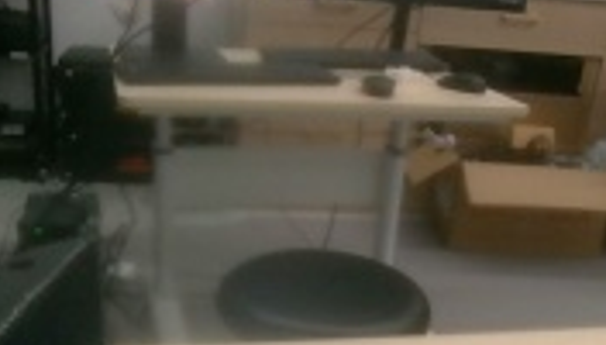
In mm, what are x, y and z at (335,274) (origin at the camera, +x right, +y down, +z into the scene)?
(50, 154, 1117)

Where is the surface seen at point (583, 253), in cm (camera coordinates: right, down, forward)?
(90.7, 26.2, 237.7)

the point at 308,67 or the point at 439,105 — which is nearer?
the point at 439,105

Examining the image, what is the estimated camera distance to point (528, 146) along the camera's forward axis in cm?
246.0

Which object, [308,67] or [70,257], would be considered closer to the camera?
[70,257]

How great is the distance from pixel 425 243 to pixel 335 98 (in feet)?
3.66

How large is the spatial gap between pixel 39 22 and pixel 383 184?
4.774 feet

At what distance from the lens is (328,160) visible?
6.095ft

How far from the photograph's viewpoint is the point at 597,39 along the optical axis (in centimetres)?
263.0

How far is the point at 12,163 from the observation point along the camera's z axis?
2648 mm

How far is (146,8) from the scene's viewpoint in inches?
114.14

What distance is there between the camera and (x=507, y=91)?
8.706 feet

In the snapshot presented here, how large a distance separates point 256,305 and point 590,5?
2.04 meters

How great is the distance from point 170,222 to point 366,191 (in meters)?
0.50

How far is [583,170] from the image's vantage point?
242.5cm

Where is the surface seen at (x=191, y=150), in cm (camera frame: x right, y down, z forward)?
(-25.8, -4.8, 176.0)

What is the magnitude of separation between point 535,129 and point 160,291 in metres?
1.36

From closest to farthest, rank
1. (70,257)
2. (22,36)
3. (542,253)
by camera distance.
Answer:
1. (70,257)
2. (542,253)
3. (22,36)

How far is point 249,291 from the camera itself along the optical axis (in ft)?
3.44

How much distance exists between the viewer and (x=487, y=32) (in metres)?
2.57

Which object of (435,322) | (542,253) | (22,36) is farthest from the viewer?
(22,36)

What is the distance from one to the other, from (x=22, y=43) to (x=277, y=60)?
1351 millimetres
